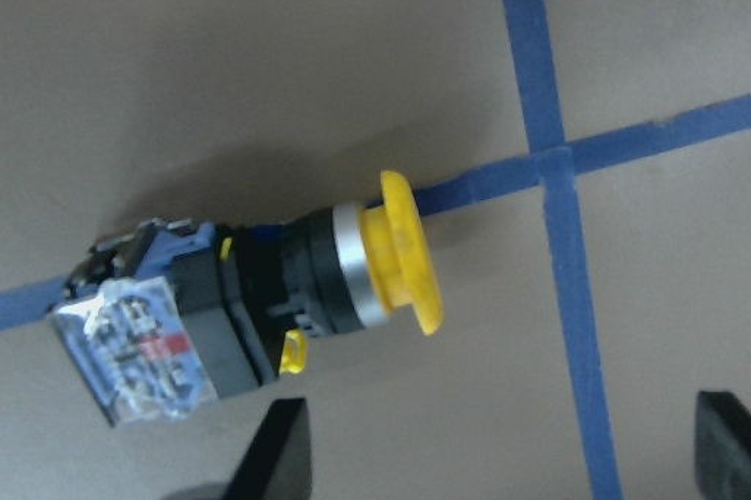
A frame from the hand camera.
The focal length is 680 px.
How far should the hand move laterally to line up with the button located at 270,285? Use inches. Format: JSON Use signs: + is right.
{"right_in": -2.0}
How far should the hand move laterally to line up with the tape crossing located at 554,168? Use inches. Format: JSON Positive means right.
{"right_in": 0.6}
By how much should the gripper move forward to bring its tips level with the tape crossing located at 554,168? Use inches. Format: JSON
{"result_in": 1.0}
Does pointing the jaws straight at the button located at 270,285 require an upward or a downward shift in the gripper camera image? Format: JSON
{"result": "up"}
